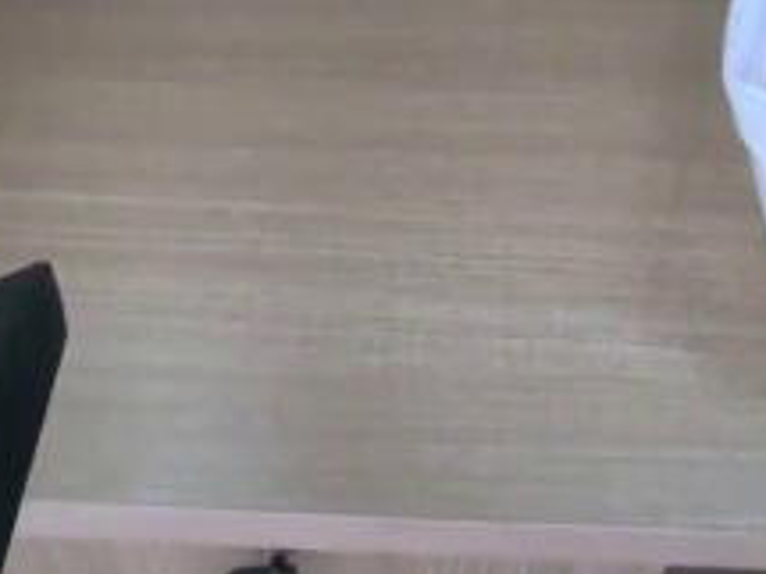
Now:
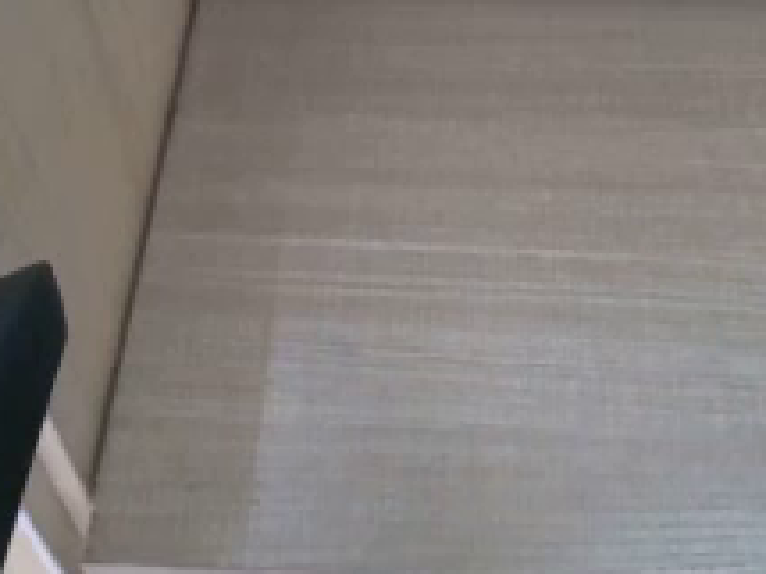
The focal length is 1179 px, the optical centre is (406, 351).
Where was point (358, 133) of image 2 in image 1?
[80, 96]
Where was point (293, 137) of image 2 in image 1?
[18, 99]
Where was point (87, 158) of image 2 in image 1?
out of view
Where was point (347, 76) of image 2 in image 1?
[80, 43]
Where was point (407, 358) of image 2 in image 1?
[89, 301]
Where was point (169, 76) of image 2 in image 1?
out of view
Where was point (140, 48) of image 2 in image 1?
out of view
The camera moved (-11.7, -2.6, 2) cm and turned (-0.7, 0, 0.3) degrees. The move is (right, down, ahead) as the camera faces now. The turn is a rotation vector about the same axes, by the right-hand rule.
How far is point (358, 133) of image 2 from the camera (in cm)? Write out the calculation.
In image 1: (80, 96)
Lens distortion: small
With the camera's turn undone = (80, 96) rotated by (0.7, 0, -0.3) degrees = (78, 83)
Disparity in x = 78 - 358 = -280 px
Pixels from centre = 78 - 406 = -328 px
Depth = (focal length * move right - pixels from centre * move ahead) / disparity = (1179 * (-11.7) - (-328) * 2) / (-280) = (-13794.3 - (-656)) / (-280) = -13138.3 / (-280) = 46.9 cm
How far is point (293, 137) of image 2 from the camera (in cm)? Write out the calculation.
In image 1: (18, 99)
Lens distortion: small
With the camera's turn undone = (18, 99) rotated by (0.7, 0, -0.3) degrees = (16, 86)
Disparity in x = 16 - 293 = -277 px
Pixels from centre = 16 - 406 = -390 px
Depth = (focal length * move right - pixels from centre * move ahead) / disparity = (1179 * (-11.7) - (-390) * 2) / (-277) = (-13794.3 - (-780)) / (-277) = -13014.3 / (-277) = 47.0 cm
